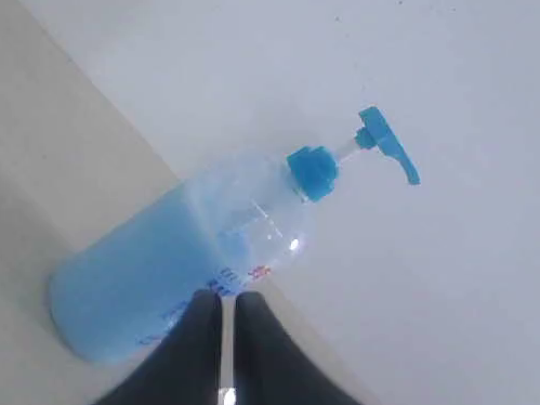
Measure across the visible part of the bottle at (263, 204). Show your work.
Actual size ≈ 26.7 cm
Opposite edges: (56, 330), (390, 128)
Size in pixels = sqrt((390 - 56)^2 + (330 - 128)^2) = 390 px
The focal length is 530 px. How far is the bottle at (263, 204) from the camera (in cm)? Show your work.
Depth = focal length * actual size / size in pixels = 530 * 26.7 / 390 = 36.3 cm
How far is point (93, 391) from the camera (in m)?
0.38
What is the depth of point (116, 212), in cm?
54.2
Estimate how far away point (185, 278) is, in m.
0.34
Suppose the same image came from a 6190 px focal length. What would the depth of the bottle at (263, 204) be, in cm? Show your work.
Depth = focal length * actual size / size in pixels = 6190 * 26.7 / 390 = 423.8 cm
